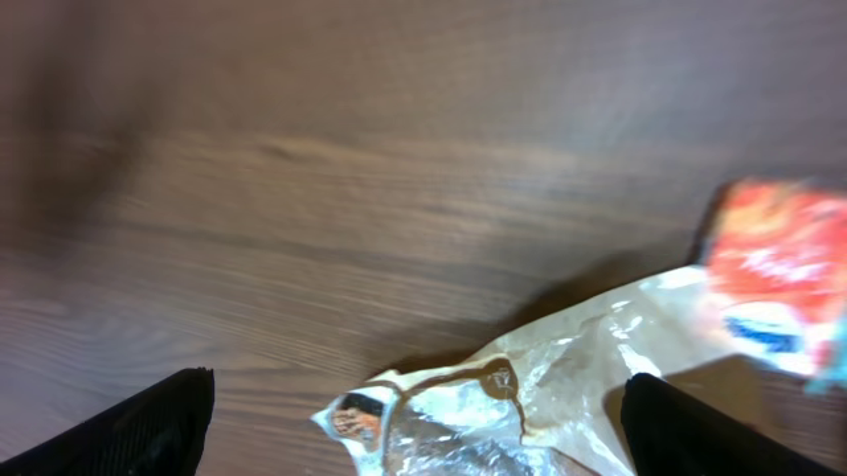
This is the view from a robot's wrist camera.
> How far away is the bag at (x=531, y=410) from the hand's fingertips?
15.2 cm.
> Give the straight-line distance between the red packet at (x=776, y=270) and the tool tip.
17.2 cm.
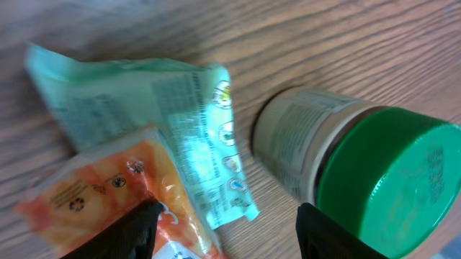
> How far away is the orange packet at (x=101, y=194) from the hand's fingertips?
5.1 cm.
